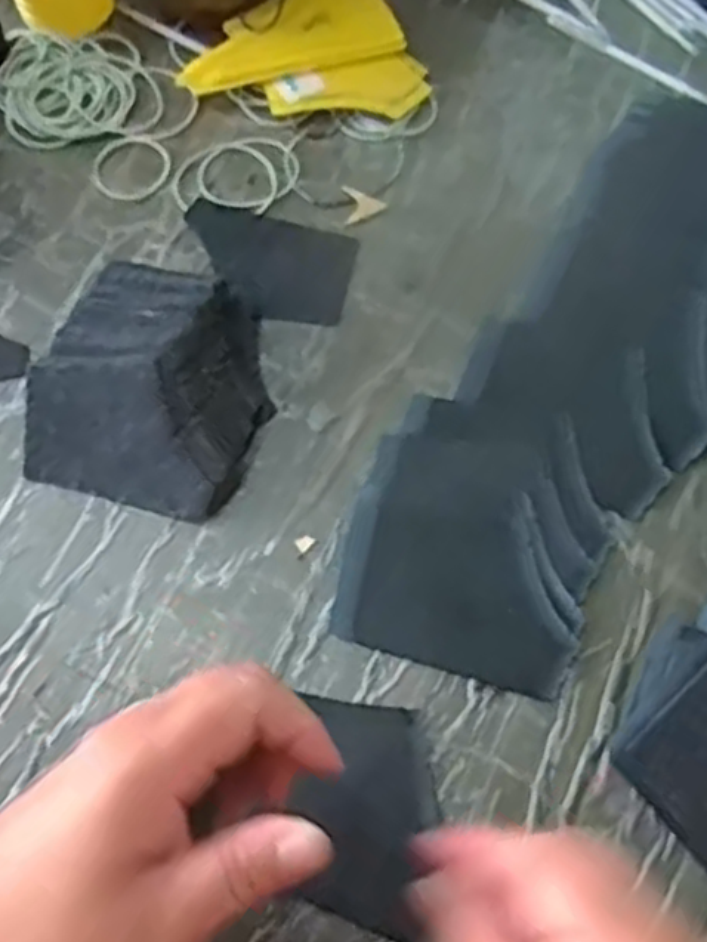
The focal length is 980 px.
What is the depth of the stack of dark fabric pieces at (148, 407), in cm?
46.1
